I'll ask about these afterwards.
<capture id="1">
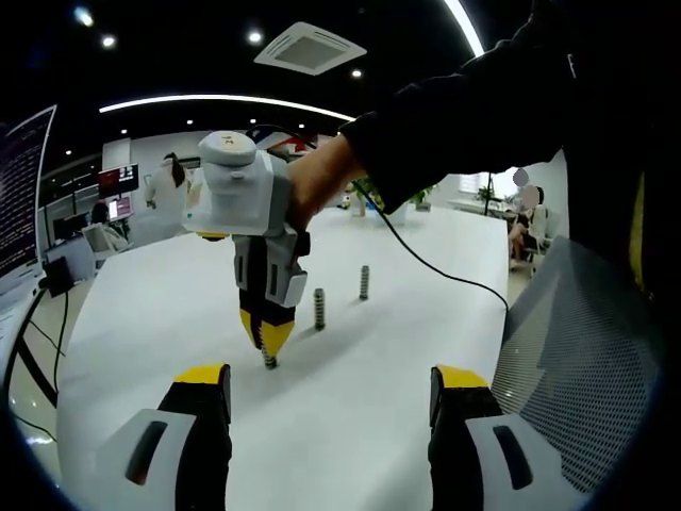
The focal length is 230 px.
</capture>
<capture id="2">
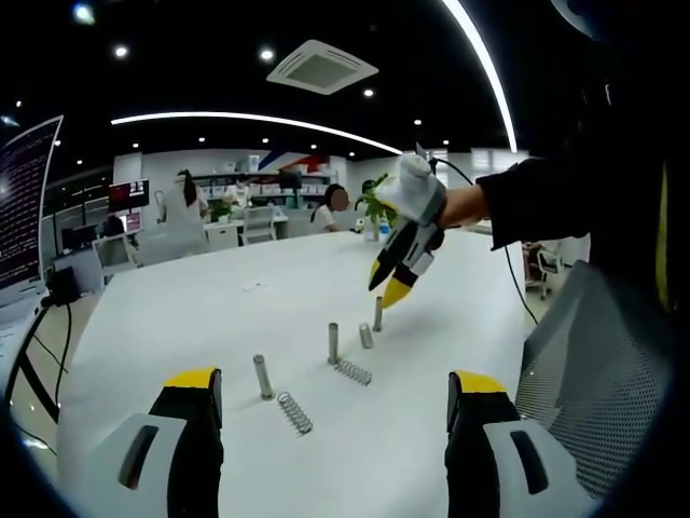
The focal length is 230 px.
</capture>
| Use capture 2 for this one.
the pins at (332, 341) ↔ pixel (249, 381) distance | 11.7 cm |
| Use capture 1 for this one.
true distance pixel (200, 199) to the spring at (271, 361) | 18.0 cm |
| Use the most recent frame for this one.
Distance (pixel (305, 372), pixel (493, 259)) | 90.8 cm |
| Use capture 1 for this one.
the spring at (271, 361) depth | 22.4 cm |
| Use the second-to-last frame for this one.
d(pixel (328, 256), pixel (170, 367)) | 45.8 cm |
